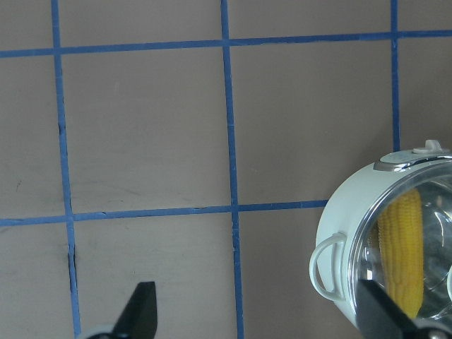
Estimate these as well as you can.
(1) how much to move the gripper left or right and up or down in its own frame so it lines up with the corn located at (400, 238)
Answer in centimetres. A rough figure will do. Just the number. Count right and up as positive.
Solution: 19, -5
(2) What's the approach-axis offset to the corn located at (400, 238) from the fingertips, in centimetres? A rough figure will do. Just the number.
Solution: 23
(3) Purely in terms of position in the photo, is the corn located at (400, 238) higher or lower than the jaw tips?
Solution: higher
